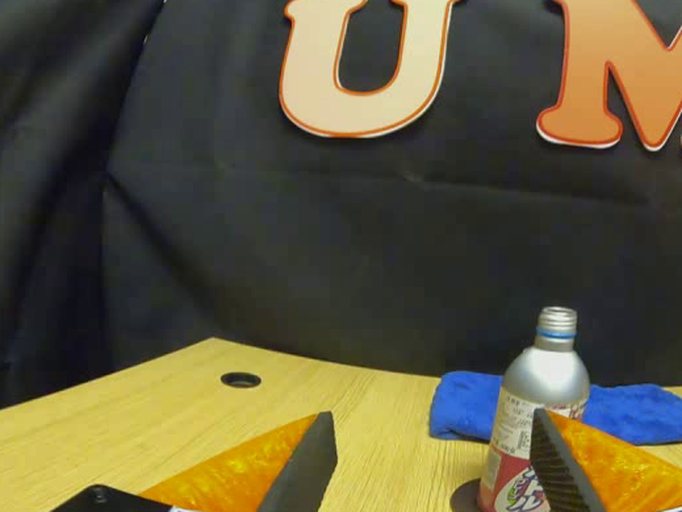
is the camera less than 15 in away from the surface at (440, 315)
No
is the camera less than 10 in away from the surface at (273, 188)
No
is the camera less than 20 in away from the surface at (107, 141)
No
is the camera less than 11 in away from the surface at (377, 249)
No
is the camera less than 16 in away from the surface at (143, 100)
No
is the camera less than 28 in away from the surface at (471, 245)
Yes
